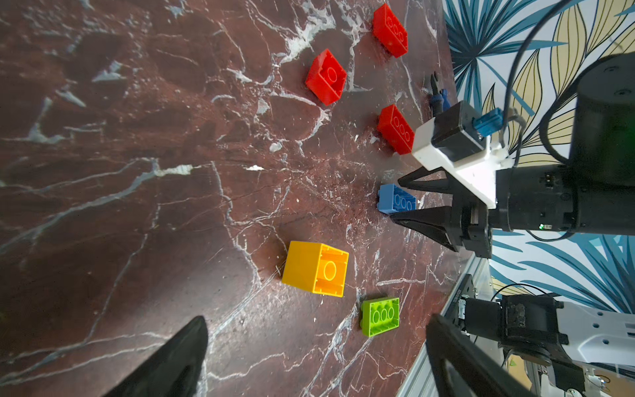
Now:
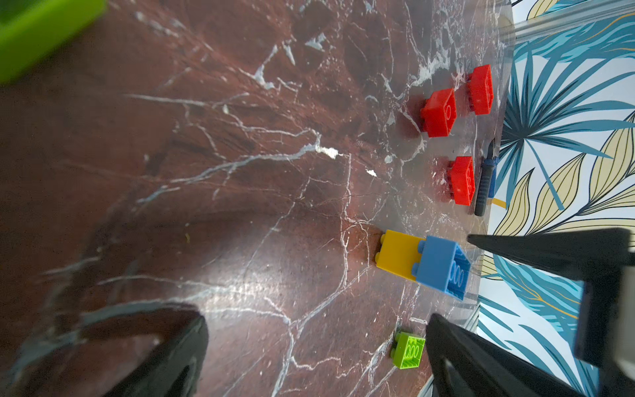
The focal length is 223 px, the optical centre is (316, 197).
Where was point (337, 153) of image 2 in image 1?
[192, 167]
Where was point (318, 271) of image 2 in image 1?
[214, 284]
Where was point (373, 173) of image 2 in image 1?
[257, 167]
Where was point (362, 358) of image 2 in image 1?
[317, 342]
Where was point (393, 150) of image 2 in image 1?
[280, 135]
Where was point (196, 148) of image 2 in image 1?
out of view
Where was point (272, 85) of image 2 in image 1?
[60, 137]
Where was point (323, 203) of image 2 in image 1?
[192, 220]
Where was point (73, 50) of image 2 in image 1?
out of view
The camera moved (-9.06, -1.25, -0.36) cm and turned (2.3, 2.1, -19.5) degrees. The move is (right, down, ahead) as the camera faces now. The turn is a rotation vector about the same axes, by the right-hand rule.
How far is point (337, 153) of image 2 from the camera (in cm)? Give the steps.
In image 1: (192, 167)
Lens distortion: small
With the camera's turn undone = (192, 167) rotated by (-2.3, -2.1, 19.5) degrees = (198, 134)
Disparity in x = 198 − 337 = -139 px
Pixels from centre = 198 − 316 = -118 px
Depth = (focal length × move right − pixels from centre × move ahead) ÷ disparity = (223 × (-9.06) − (-118) × (-0.36)) ÷ (-139) = (-2020.38 − 42.48) ÷ (-139) = -2062.86 ÷ (-139) = 14.8 cm
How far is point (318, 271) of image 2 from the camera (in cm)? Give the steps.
In image 1: (214, 284)
Lens distortion: small
With the camera's turn undone = (214, 284) rotated by (-2.3, -2.1, 19.5) degrees = (177, 254)
Disparity in x = 177 − 318 = -141 px
Pixels from centre = 177 − 316 = -139 px
Depth = (focal length × move right − pixels from centre × move ahead) ÷ disparity = (223 × (-9.06) − (-139) × (-0.36)) ÷ (-141) = (-2020.38 − 50.04) ÷ (-141) = -2070.42 ÷ (-141) = 14.7 cm
